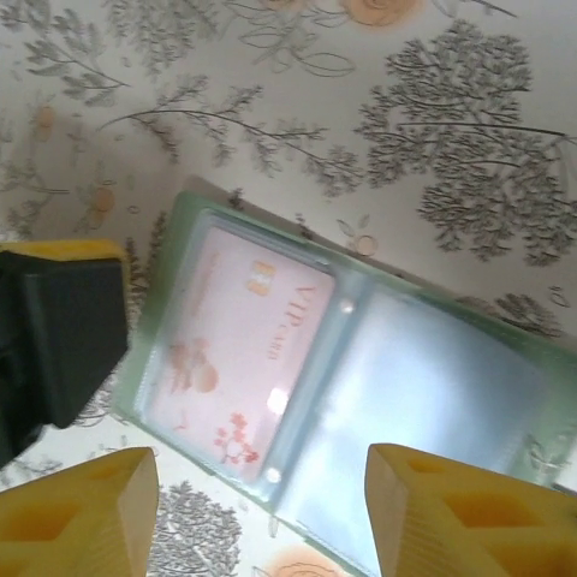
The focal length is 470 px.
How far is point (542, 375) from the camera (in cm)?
14.3
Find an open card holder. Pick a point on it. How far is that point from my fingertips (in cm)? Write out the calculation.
Where the fingertips would meet: at (261, 467), depth ≈ 9.3 cm
Open card holder: at (445, 385), depth ≈ 15.4 cm
Forward = object depth - fingertip depth = 15.4 - 9.3 = 6.1 cm
Right of the fingertips ≈ 6.1 cm
Down from the fingertips ≈ -0.4 cm
Distance = √(forward² + right² + down²) = √(6.1² + 6.1² + (-0.4)²) = 8.6 cm
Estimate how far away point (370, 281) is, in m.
0.162
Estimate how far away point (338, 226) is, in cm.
17.1
